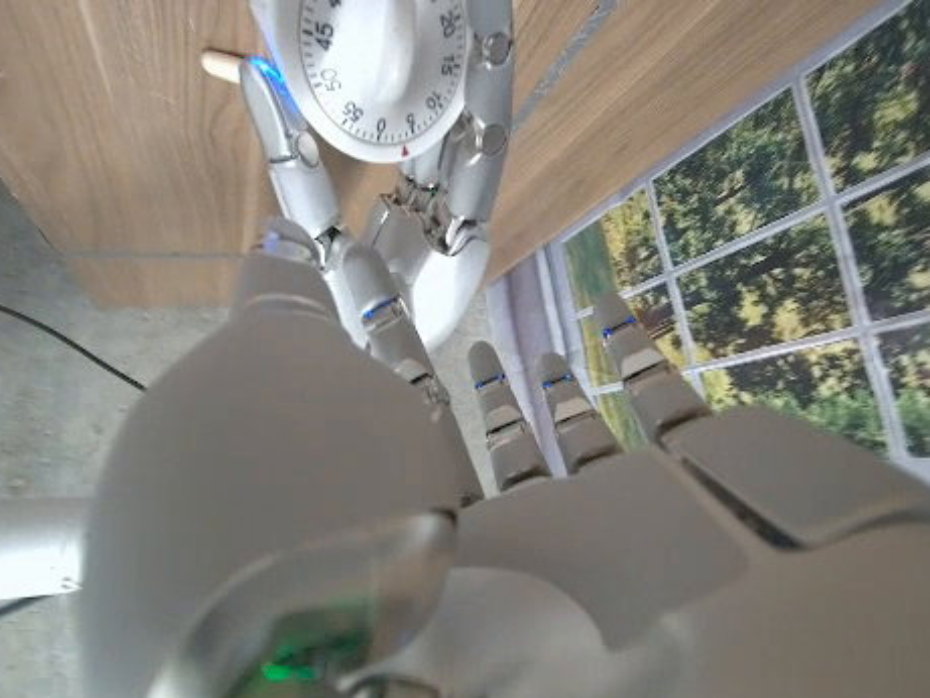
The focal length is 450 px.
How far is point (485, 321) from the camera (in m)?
1.075
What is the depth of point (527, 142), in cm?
53.4
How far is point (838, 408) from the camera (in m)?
0.502
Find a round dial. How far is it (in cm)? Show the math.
Position in the image: (380, 47)
Edge pixels: (307, 80), (460, 80)
Apparent size = 460 - 307 = 153 px
Real size ≈ 5.9 cm
Depth = focal length * real size / apparent size = 450 * 5.9 / 153 = 17.4 cm
